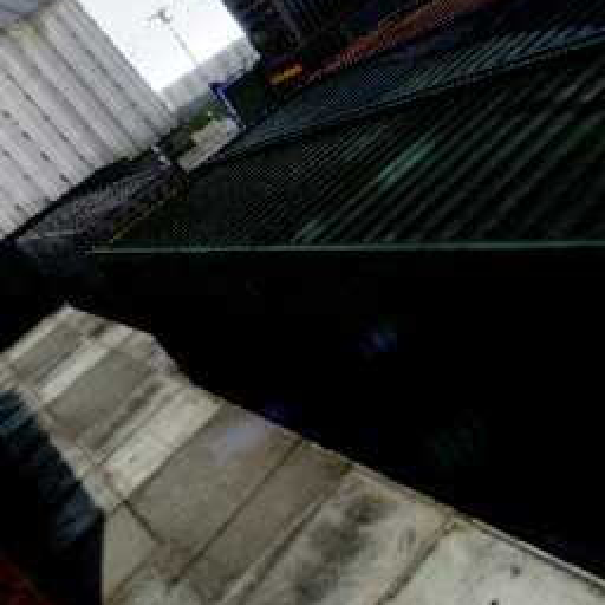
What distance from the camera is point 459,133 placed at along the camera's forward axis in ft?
19.4

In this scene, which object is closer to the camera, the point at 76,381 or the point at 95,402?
the point at 95,402

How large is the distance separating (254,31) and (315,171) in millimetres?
17199

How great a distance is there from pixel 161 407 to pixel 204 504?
13.5 feet

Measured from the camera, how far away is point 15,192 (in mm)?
40938

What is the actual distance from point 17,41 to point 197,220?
37673 mm

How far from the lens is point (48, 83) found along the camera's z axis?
4208cm

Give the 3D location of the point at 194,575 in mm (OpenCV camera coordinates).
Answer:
(-1191, 3060, 8758)

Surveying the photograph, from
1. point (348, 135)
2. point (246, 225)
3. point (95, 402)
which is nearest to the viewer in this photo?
point (246, 225)

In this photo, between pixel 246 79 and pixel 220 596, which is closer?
pixel 220 596

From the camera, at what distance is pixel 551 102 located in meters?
5.19

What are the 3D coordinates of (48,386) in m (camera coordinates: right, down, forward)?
(-6.54, 2.11, 20.12)

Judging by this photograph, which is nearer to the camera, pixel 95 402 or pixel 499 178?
pixel 499 178

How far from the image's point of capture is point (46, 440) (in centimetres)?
1637

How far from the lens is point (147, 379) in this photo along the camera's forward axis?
1561 cm

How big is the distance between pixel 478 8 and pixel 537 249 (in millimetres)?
7256

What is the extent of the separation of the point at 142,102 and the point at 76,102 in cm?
360

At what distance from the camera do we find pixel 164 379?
1499 centimetres

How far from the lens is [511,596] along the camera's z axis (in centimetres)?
582

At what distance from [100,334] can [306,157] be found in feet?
46.1

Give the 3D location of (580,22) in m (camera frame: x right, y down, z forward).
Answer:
(2.46, -2.49, 6.46)

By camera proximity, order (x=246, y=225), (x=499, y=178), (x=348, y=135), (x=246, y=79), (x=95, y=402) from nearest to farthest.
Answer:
(x=499, y=178)
(x=246, y=225)
(x=348, y=135)
(x=95, y=402)
(x=246, y=79)

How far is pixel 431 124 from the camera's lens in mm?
6715
